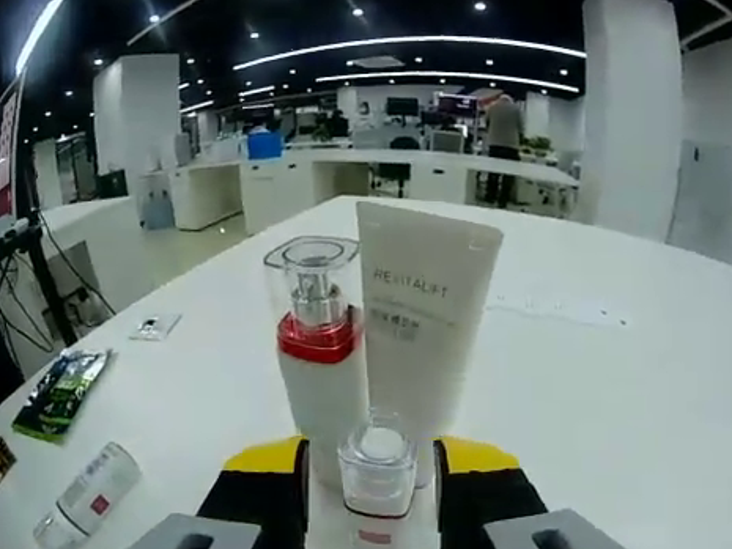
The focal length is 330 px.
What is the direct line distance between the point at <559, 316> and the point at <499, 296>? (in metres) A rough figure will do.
0.09 m
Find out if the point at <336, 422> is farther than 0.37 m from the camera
nope
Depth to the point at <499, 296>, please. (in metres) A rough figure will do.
0.44 m
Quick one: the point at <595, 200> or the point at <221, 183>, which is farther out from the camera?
the point at <221, 183>
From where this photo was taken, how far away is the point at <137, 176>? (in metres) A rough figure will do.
3.58 m
